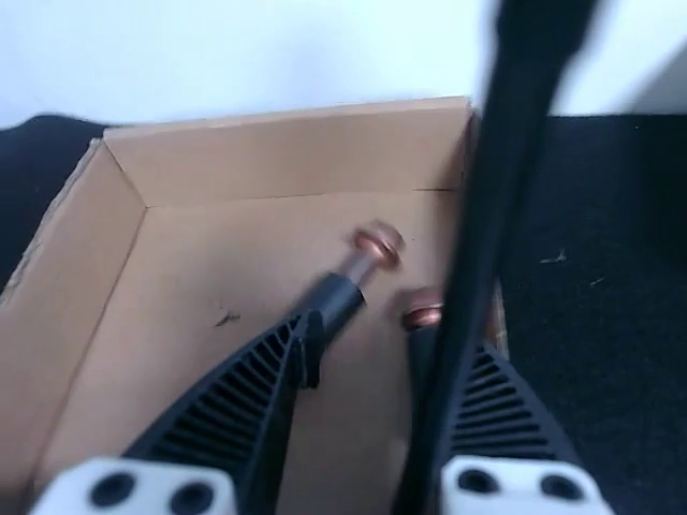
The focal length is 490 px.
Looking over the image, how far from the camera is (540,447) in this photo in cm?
8.6

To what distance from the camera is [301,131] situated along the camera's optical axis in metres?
0.19

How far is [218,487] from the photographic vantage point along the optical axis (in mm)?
74

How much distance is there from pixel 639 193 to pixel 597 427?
95mm

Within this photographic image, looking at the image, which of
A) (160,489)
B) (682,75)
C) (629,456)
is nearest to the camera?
(160,489)

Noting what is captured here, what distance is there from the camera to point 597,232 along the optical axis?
18.5cm

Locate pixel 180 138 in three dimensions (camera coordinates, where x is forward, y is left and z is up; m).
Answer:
(0.195, 0.063, 0.044)

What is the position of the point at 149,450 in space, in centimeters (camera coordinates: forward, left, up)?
(8.2, 3.1, -3.4)

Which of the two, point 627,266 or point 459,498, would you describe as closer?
point 459,498

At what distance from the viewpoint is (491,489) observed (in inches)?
3.00

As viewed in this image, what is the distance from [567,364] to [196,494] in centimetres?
12.8

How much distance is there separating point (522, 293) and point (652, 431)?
2.26 inches

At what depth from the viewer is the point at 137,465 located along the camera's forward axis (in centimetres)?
7.6

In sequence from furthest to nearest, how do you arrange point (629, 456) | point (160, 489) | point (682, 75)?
point (682, 75) > point (629, 456) > point (160, 489)

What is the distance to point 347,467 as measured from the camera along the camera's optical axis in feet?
0.50

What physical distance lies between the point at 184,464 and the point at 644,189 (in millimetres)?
191

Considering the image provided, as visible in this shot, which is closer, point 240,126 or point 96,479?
point 96,479

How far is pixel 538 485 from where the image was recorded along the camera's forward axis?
0.08 m

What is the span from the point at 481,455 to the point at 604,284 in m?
0.11

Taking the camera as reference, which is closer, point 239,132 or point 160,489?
point 160,489

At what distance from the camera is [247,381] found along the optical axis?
4.02 inches

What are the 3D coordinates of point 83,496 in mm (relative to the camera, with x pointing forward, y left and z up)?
(71, 37, -36)

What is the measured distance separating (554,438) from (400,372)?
0.269ft
